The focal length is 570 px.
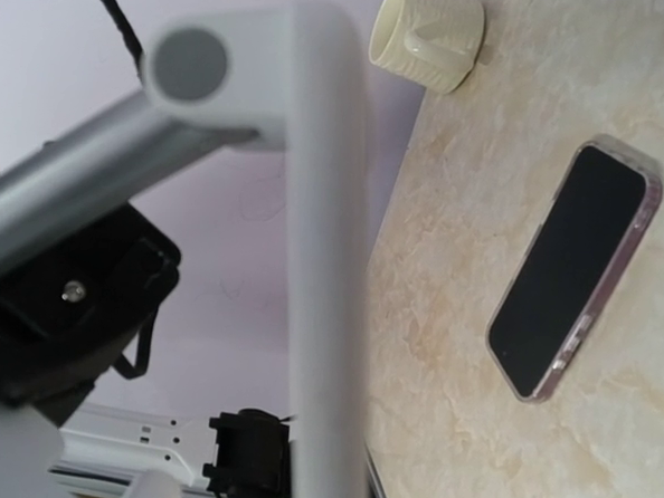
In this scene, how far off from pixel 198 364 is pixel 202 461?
0.27 metres

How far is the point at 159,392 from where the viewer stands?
76.9 cm

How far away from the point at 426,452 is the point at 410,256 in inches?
8.05

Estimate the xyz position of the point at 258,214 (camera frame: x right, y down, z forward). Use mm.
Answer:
(-91, -42, 703)

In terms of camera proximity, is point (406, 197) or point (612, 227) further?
point (406, 197)

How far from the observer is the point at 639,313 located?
0.27m

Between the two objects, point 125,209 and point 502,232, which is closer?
point 125,209

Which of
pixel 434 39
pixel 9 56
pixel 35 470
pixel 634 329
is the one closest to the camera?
pixel 35 470

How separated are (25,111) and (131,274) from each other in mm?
556

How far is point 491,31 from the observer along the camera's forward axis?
0.50m

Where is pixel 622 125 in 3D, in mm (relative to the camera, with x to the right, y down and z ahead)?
(169, -71, 307)

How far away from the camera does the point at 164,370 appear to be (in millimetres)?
757

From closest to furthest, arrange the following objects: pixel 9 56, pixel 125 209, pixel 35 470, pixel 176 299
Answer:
pixel 35 470, pixel 125 209, pixel 9 56, pixel 176 299

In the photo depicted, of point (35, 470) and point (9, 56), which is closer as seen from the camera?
point (35, 470)

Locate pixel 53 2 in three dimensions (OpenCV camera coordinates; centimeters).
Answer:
(-31.9, -28.2, 58.0)

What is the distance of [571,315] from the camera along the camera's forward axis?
302mm

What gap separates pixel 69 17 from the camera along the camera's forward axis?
1.934 feet

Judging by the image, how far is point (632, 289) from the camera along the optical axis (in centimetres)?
27.5

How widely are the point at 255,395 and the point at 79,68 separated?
0.49 meters

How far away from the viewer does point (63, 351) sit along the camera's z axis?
0.425 feet

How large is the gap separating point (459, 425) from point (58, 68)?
57.1 cm

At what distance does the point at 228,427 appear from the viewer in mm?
524

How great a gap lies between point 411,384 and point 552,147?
241 millimetres
